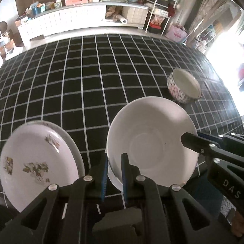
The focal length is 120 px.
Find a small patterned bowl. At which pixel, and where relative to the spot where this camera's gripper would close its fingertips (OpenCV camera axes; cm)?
(184, 85), offset (18.9, -14.3, 15.4)

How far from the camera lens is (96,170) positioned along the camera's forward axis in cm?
8.8

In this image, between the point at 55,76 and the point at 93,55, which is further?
the point at 93,55

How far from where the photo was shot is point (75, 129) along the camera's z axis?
229 mm

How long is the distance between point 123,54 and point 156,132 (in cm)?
30.9

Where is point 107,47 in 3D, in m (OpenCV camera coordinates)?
(-0.050, -0.268, 0.347)

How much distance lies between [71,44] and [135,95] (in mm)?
324

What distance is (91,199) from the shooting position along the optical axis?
0.202 ft

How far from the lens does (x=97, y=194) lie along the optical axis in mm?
64

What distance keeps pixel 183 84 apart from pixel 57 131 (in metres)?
0.336

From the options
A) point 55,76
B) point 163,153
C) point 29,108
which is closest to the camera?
point 163,153

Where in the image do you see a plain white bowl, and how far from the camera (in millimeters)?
[150, 142], 166 millimeters

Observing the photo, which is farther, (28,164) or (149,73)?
(149,73)

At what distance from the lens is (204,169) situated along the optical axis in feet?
0.808

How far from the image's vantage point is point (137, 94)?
289 millimetres

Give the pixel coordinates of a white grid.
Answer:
(85, 79)

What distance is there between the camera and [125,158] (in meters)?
0.106

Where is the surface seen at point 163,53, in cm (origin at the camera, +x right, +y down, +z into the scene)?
(17.9, -28.7, 39.9)

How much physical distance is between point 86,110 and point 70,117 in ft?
0.130

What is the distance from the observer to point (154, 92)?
304mm
